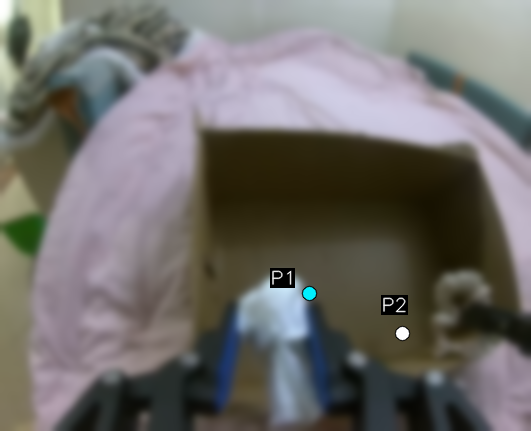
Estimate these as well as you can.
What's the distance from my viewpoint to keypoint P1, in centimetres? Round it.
23 centimetres

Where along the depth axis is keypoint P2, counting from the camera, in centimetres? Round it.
22 centimetres

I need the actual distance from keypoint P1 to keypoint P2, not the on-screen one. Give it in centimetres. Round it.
11 centimetres

